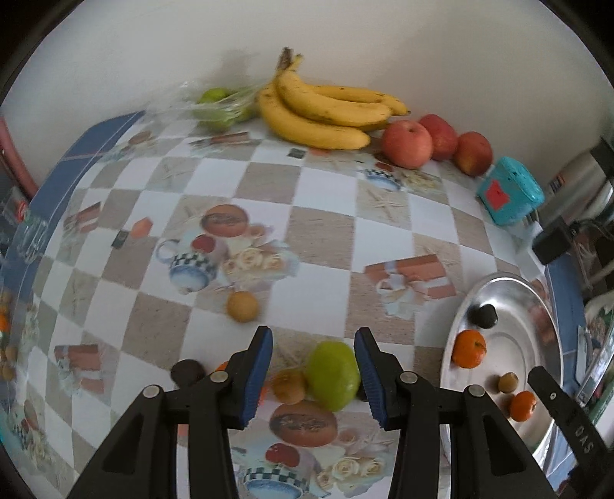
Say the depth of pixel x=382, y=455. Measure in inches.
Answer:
5.8 in.
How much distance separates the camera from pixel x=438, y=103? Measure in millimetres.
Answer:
Pixel x=438, y=103 sits about 298 mm away.
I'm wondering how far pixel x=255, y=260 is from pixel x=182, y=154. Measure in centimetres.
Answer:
Around 20.5 cm, point to point.
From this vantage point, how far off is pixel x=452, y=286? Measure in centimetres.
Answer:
Approximately 22.0 cm.
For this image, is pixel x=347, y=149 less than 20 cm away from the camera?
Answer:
no
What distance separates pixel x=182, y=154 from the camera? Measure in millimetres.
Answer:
Roughly 265 mm.
